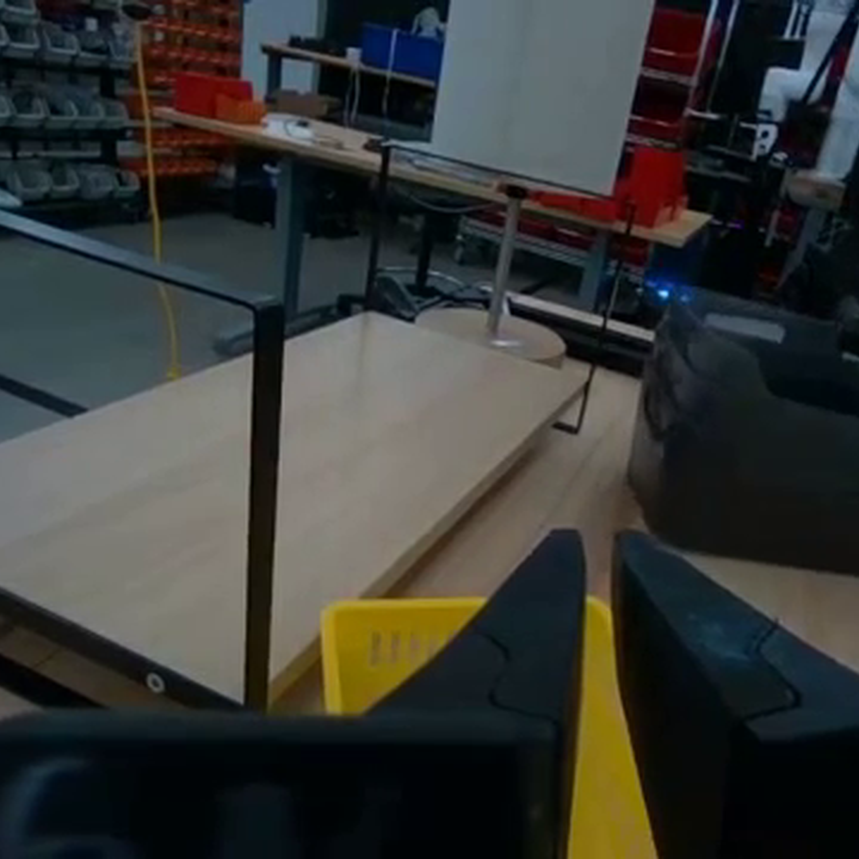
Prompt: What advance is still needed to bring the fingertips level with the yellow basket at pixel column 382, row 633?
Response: Something like 15.4 centimeters.

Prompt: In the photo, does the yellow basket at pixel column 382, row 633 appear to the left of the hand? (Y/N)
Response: Y

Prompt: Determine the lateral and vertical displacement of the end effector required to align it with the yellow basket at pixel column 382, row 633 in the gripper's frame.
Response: It's 6.9 centimeters to the left and 11.6 centimeters down.

